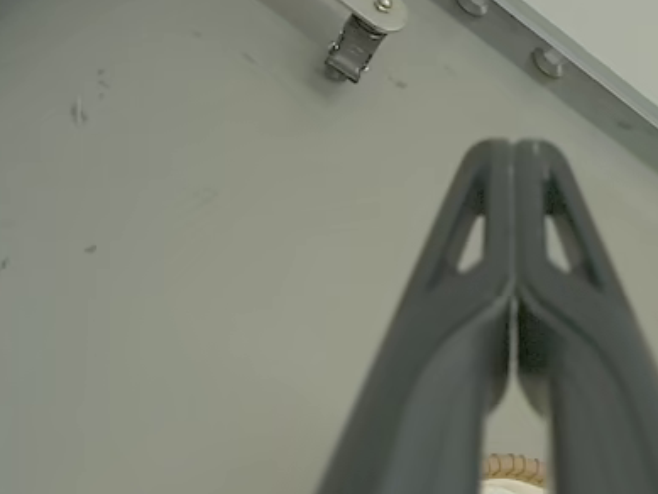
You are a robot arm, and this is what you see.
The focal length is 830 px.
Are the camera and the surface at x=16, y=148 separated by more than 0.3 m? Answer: Yes
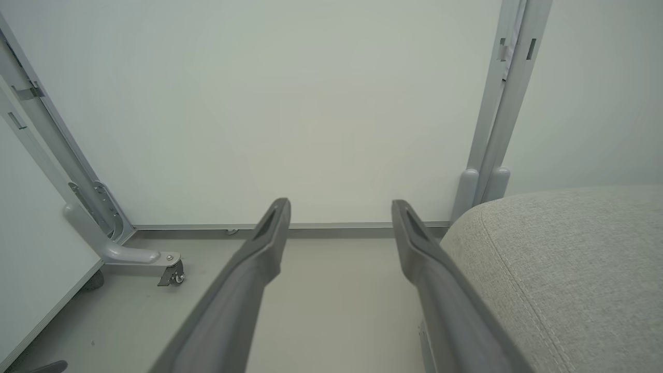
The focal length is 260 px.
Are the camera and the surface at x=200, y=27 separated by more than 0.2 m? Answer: Yes
